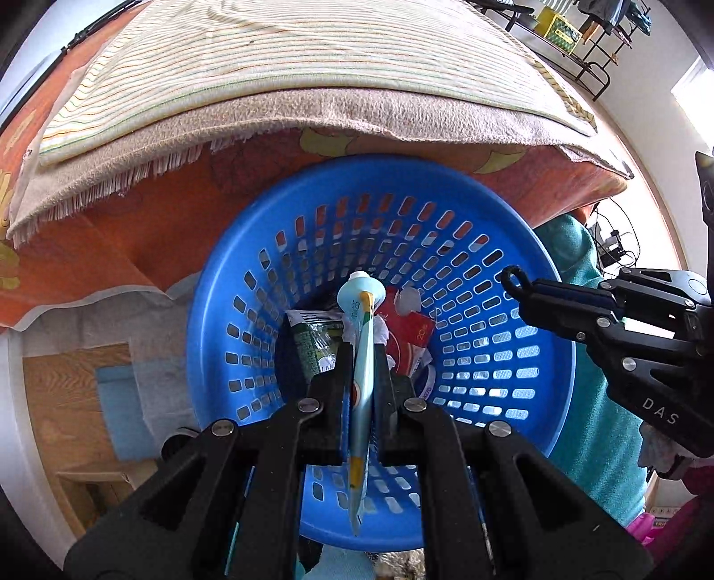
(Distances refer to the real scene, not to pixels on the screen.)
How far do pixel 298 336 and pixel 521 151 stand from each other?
276mm

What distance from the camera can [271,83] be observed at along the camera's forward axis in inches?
3.80

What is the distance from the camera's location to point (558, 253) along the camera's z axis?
1.168ft

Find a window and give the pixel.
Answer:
(696,85)

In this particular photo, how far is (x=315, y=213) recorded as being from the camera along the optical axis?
189 millimetres

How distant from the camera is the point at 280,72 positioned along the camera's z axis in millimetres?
101

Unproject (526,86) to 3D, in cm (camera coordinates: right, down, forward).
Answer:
(16.1, -18.5, 17.5)

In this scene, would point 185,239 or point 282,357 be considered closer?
point 185,239

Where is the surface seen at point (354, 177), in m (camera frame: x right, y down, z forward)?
(-0.002, -0.067, 0.170)

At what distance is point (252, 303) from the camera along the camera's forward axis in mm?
190

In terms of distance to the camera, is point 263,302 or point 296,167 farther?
point 263,302

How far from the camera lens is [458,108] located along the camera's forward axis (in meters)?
0.127

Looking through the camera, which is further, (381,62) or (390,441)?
(381,62)

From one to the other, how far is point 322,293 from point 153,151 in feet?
0.901

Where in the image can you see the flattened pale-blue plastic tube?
(360, 379)

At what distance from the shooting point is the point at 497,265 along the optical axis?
0.211m

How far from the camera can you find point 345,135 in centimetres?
13.6

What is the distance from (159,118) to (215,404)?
0.140 m

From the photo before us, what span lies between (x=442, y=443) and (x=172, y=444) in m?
0.379

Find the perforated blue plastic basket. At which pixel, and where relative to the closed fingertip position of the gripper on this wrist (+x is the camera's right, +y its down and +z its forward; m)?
(527, 402), offset (0.132, 0.059, 0.039)
